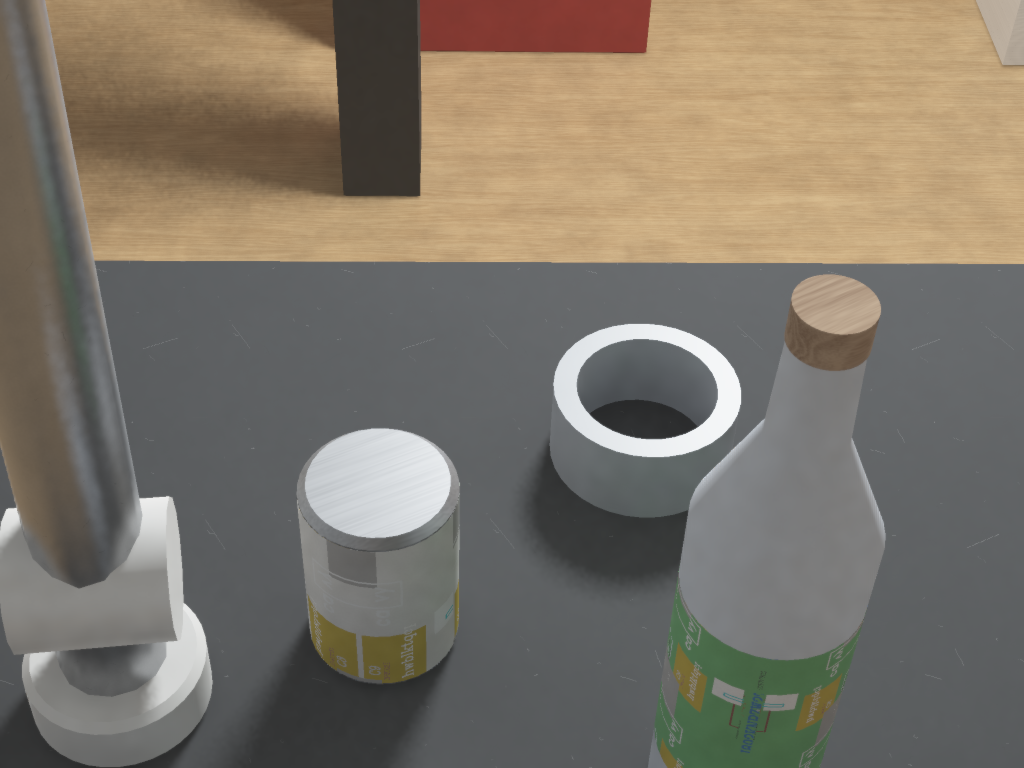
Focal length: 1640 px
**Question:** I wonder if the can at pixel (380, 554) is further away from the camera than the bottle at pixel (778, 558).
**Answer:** Yes.

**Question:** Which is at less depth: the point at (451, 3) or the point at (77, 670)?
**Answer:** The nearer one is the point at (77, 670).

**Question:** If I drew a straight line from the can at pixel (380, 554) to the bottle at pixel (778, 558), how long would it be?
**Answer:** Best guess: 0.198 m.

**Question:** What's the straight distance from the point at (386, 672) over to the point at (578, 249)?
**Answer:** Close to 1.391 m.

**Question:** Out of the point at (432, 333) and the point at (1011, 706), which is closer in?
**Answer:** The point at (1011, 706), I think.

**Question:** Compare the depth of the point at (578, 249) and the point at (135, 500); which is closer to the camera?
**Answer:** The point at (135, 500) is nearer the lens.

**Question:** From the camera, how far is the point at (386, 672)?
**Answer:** 0.787 m, roughly.

